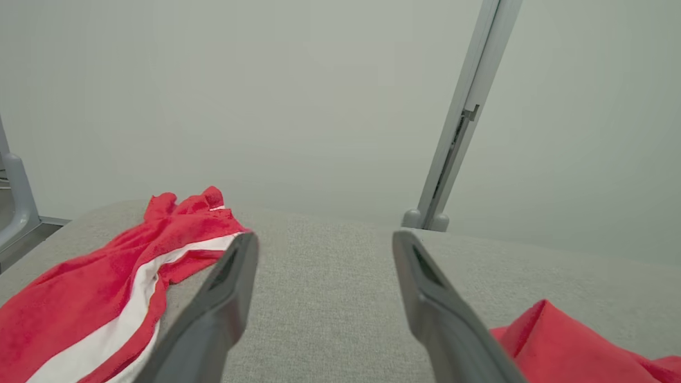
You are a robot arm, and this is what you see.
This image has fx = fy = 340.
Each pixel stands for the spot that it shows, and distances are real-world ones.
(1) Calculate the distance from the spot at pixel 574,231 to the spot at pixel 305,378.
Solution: ~86.3 centimeters
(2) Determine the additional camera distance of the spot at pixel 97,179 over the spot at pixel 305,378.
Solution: ~53.8 centimeters
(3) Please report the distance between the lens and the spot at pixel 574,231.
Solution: ~84.2 centimeters
